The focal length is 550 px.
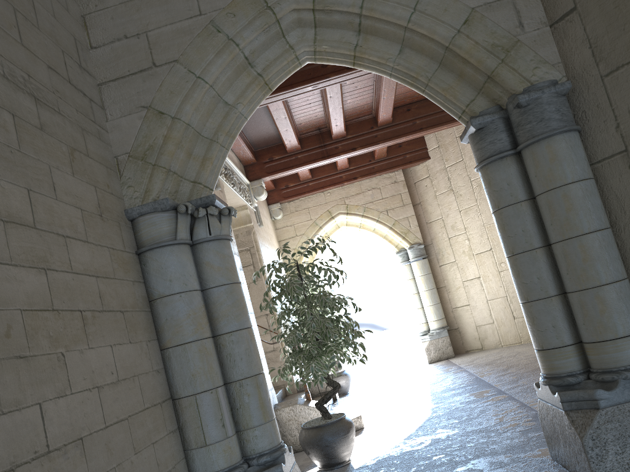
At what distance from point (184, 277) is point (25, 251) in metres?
0.92

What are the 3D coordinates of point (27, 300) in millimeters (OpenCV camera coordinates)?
(-852, 115, 1615)

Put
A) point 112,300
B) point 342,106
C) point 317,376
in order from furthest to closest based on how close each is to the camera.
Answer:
point 342,106, point 317,376, point 112,300

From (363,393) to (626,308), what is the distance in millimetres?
4886

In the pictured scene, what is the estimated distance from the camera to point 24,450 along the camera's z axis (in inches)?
56.1

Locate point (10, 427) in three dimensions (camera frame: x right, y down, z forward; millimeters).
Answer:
(-779, 425, 1393)

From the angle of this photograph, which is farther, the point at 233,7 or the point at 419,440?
the point at 419,440

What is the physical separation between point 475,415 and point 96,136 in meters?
3.29

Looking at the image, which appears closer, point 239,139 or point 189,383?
point 189,383

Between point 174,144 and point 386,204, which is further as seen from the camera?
point 386,204

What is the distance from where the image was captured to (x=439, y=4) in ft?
8.37

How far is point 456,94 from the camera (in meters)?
2.66

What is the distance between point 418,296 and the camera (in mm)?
8287

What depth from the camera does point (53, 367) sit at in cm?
165

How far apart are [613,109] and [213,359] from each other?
2.10m

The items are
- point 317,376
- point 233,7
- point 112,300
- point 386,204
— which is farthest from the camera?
point 386,204

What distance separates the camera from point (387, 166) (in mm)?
8255

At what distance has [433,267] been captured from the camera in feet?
27.6

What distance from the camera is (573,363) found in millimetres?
2477

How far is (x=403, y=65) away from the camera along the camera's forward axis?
2.70m

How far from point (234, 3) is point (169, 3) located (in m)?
0.33

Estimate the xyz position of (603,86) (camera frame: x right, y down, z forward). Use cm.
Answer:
(127, -77, 239)

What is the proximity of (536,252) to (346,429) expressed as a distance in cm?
188
